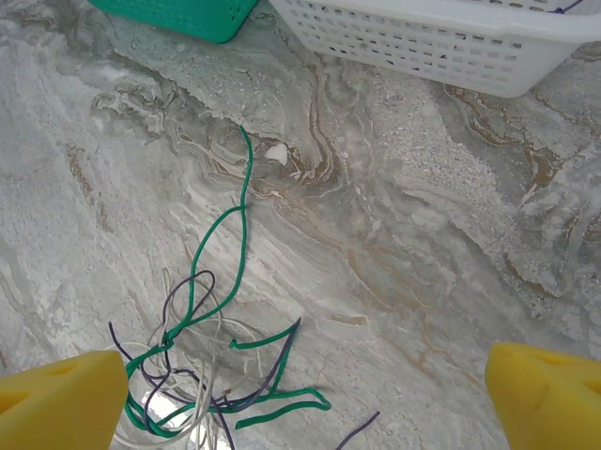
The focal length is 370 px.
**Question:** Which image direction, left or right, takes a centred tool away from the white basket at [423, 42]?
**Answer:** Left.

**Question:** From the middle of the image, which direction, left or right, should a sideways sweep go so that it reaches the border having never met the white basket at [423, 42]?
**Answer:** Left.

